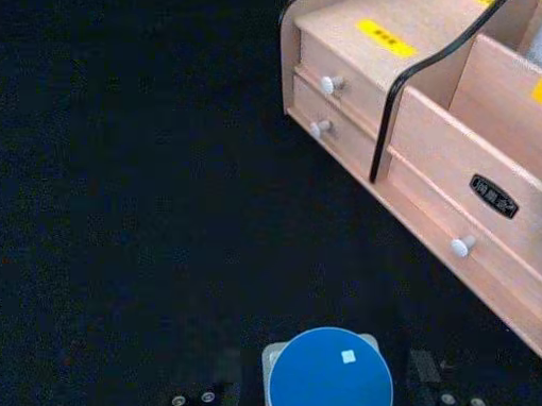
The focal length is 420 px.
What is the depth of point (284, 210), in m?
0.30
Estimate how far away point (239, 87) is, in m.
0.38
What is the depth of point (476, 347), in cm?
24.6
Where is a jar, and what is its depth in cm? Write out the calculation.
Pixel: (331, 387)
Opposite edges: (263, 397), (394, 390)
Span in pixels = √((394 − 263)² + (397 − 390)²) = 131 px
True span ≈ 5.6 cm
Distance from the camera = focal length × true span ÷ span in pixels = 420 × 5.6 ÷ 131 = 18.0 cm
